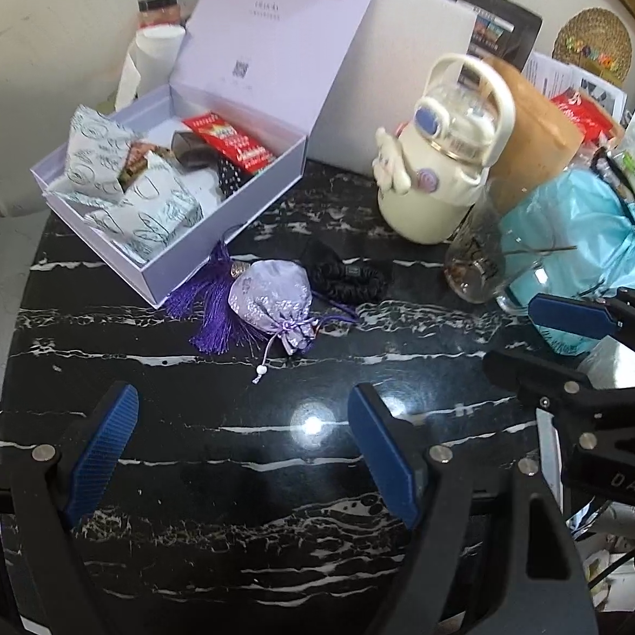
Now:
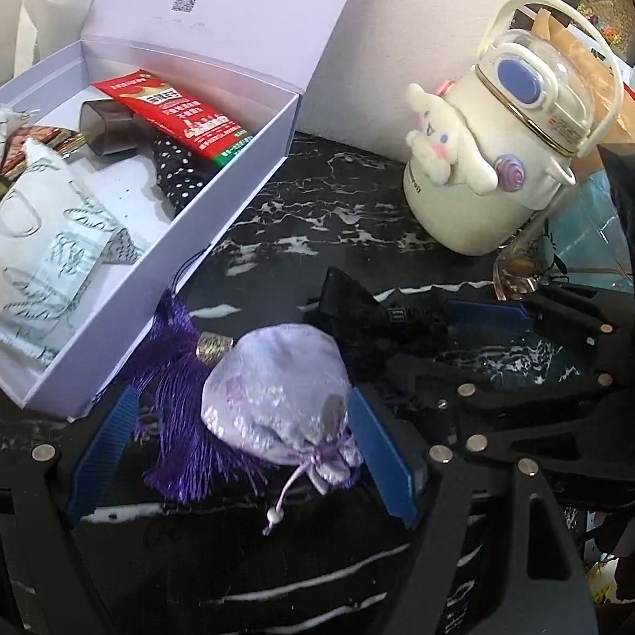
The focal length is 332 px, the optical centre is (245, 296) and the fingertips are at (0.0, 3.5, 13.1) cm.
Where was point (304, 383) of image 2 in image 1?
[283, 283]
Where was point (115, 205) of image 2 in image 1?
[194, 194]
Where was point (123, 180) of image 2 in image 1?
[198, 182]
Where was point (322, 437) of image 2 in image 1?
[290, 314]
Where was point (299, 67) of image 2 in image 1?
[306, 119]
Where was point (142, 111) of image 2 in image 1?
[212, 141]
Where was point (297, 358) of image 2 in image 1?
[281, 272]
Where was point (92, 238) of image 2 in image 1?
[184, 205]
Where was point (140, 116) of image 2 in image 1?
[210, 144]
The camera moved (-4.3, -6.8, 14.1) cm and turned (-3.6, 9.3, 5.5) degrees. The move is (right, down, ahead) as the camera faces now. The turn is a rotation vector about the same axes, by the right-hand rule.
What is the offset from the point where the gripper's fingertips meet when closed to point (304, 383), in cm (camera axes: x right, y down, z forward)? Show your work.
In image 1: (283, 283)
Lens distortion: small
Corrected for the turn = (283, 283) rotated by (3.6, -9.3, -5.5) degrees = (227, 261)
Parallax in y = 261 - 383 = -122 px
Pixels from centre = 261 - 296 = -35 px
Depth = (focal length × move down - pixels from centre × move ahead) / parallax = (332 × (-6.8) - (-35) × 14.1) / (-122) = (-2257.6 - (-493.5)) / (-122) = -1764.1 / (-122) = 14.5 cm
Right of the camera ≈ 2.7 cm
Down from the camera ≈ 3.9 cm
Offset = (right, down, depth) - fingertips = (2.7, 3.9, 14.5) - (0.0, 3.5, 13.1) = (2.7, 0.4, 1.4) cm
Is that point where the fingertips would close? maybe
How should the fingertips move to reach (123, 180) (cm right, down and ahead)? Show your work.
In image 1: (198, 182)
Lens distortion: too large to triangulate
Depth ≈ 23.4 cm
Right of the camera ≈ -9.5 cm
Down from the camera ≈ -9.0 cm
Offset = (right, down, depth) - fingertips = (-9.5, -9.0, 23.4) - (0.0, 3.5, 13.1) = (-9.5, -12.5, 10.3) cm
Is that point where the fingertips would close? no
